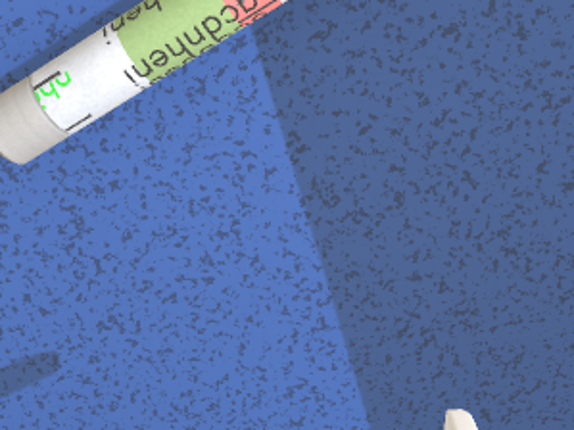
1. what depth is pixel (333, 304) at
(in centimeters) Leave out the unit.
19.4
2. Can you estimate how far pixel (260, 200) is from pixel (298, 214) (centimeters)? Leave out the unit.
0.9
3. Where along the depth axis is pixel (298, 214), counting from the camera (centimeters)? Leave out the unit.
18.4
